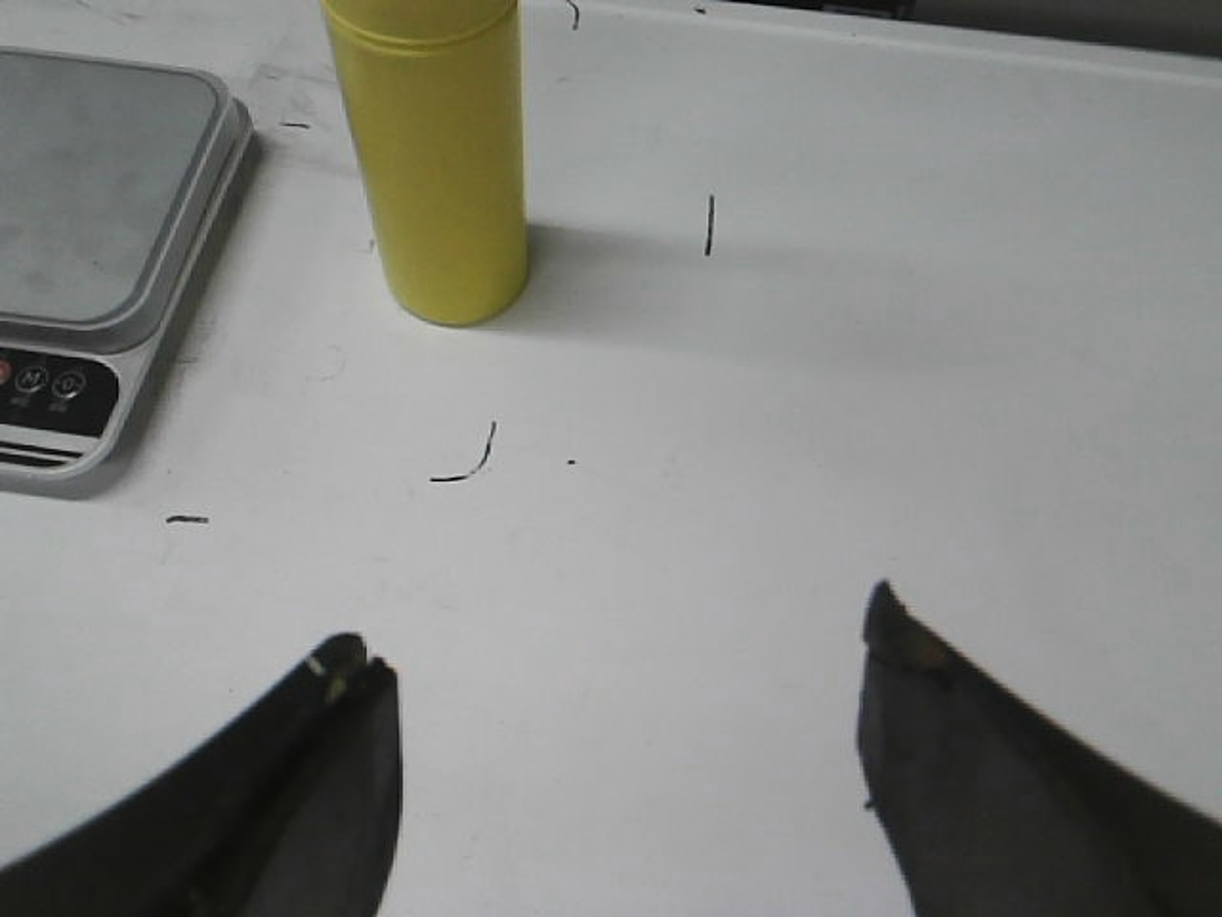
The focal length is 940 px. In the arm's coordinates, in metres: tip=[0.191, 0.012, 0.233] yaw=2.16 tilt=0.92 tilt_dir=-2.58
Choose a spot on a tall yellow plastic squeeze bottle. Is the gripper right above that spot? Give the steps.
Tall yellow plastic squeeze bottle: at (426, 67)
Spot straight below the gripper: (604, 901)
Error right in the image ≈ -0.056 m
Error up in the image ≈ 0.222 m
Image right, in the arm's axes = (cos(yaw), sin(yaw)) = (cos(2.16), sin(2.16)) = (-0.556, 0.831)
Image up, in the arm's axes = (-sin(yaw), cos(yaw)) = (-0.831, -0.556)
Move = error right × image right + error up × image up = -0.056 × (-0.556, 0.831) + 0.222 × (-0.831, -0.556) = (-0.153, -0.170) m
New position = tip + move = (0.191, 0.012) + (-0.153, -0.170) = (0.038, -0.158) m
Distance to move = √((-0.153)² + (-0.170)²) = 0.229 m
Lined up (within 0.02 m)? 0.229 ≥ 0.02, so no
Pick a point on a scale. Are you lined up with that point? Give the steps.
Scale: at (121, 153)
Spot straight below the gripper: (604, 901)
Error right in the image ≈ -0.204 m
Error up in the image ≈ 0.280 m
Image right, in the arm's axes = (cos(yaw), sin(yaw)) = (cos(2.16), sin(2.16)) = (-0.556, 0.831)
Image up, in the arm's axes = (-sin(yaw), cos(yaw)) = (-0.831, -0.556)
Move = error right × image right + error up × image up = -0.204 × (-0.556, 0.831) + 0.280 × (-0.831, -0.556) = (-0.119, -0.325) m
New position = tip + move = (0.191, 0.012) + (-0.119, -0.325) = (0.072, -0.313) m
Distance to move = √((-0.119)² + (-0.325)²) = 0.346 m
Lined up (within 0.02 m)? 0.346 ≥ 0.02, so no
